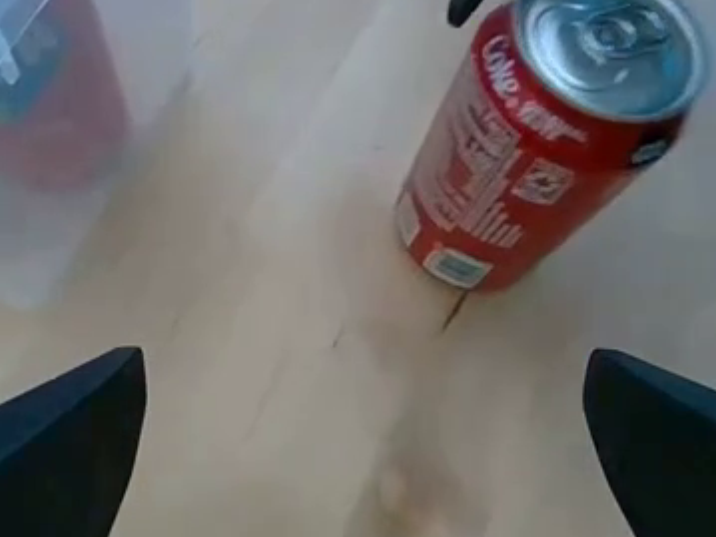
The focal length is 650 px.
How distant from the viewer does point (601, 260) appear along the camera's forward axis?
29.8 centimetres

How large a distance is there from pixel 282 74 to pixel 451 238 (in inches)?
4.95

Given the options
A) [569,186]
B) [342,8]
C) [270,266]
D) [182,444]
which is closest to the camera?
[569,186]

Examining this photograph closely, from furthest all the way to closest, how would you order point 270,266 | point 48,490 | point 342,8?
point 342,8
point 270,266
point 48,490

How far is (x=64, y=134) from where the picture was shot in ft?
0.771

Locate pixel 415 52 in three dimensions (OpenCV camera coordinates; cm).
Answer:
(2.7, -10.6, 32.2)

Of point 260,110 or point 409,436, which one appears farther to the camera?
point 260,110

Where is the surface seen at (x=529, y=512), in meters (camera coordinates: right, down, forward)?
(0.064, 0.093, 0.253)

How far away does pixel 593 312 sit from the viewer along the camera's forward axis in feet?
0.944

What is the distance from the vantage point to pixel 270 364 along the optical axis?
256 mm

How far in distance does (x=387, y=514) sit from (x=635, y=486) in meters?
0.164

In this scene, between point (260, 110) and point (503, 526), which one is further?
point (260, 110)

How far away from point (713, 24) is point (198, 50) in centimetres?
26.9

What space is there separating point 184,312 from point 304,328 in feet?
0.162

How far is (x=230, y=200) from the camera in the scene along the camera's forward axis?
0.279m

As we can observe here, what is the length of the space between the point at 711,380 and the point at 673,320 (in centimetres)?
2.8

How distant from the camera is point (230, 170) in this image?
0.930 ft

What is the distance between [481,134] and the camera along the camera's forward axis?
192 mm

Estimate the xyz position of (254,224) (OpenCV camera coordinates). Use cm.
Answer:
(-4.5, -1.9, 27.6)

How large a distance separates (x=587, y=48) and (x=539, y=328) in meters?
0.133

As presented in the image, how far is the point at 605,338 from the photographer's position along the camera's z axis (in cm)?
28.4

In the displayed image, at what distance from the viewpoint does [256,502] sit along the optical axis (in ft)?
0.778

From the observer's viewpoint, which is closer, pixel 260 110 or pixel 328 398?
pixel 328 398
